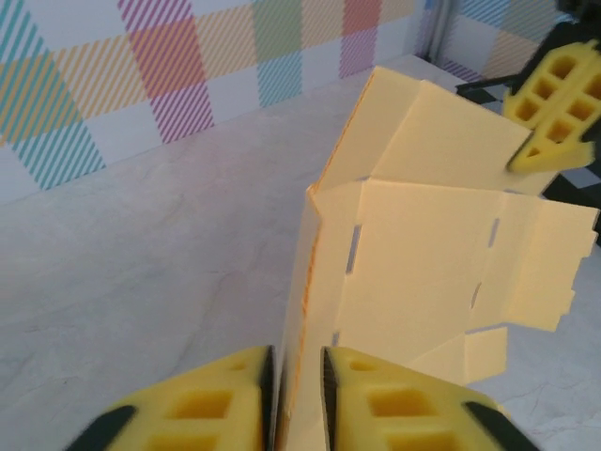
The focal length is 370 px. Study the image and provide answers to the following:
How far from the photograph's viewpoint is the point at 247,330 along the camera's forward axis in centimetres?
37.1

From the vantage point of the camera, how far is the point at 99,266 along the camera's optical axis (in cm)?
41.9

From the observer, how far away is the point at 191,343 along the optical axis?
0.361 m

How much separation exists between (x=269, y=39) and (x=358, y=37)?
194 mm

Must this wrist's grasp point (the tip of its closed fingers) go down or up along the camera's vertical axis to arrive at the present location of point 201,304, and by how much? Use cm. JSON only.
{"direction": "down", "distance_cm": 4.7}

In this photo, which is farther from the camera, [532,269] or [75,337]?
[75,337]

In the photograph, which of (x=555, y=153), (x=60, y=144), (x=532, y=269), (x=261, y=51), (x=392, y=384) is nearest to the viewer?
(x=392, y=384)

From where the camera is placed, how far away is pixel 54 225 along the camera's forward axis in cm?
45.9

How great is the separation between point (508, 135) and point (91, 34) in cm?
45.3

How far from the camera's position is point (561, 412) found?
32.1 centimetres

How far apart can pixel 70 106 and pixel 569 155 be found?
20.12 inches

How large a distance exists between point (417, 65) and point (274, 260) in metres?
0.554

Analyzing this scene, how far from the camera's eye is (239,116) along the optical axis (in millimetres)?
616

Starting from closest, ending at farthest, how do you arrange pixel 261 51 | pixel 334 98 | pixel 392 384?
pixel 392 384 → pixel 261 51 → pixel 334 98

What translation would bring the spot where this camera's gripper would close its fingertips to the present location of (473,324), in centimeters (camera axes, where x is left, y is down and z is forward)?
(-12.1, 3.2, 15.7)

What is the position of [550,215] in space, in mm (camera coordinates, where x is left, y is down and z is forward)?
(-176, -8, 251)

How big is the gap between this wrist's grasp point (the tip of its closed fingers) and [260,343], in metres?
0.283

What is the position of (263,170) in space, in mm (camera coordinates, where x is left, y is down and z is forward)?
(45, -80, 528)

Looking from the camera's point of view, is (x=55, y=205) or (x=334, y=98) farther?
(x=334, y=98)

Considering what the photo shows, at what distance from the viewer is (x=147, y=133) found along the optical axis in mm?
538

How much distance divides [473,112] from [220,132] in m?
0.492

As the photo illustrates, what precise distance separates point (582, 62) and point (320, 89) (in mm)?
540

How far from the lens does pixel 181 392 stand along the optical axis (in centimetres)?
6.8

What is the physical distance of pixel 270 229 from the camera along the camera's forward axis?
457mm

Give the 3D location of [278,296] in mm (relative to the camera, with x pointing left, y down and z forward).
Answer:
(18, 75, 396)

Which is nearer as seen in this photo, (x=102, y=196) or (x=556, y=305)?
(x=556, y=305)

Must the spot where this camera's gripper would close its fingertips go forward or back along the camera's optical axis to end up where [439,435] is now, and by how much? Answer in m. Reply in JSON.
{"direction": "back", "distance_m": 0.036}
